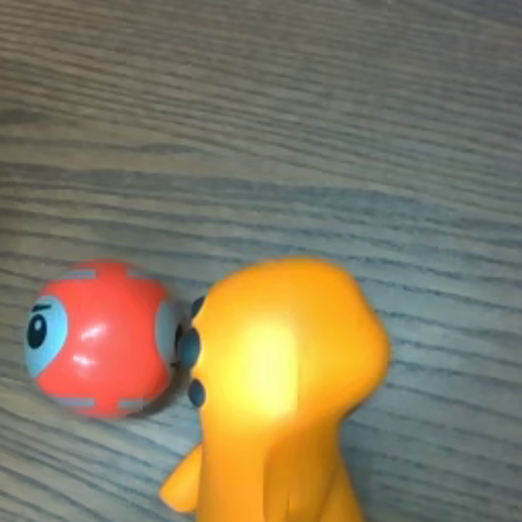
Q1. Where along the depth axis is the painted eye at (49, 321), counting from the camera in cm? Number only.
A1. 22.8

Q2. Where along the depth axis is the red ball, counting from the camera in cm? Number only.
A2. 22.6

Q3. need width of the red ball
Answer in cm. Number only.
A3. 5.3

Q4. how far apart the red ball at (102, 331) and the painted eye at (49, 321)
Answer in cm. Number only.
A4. 1.9

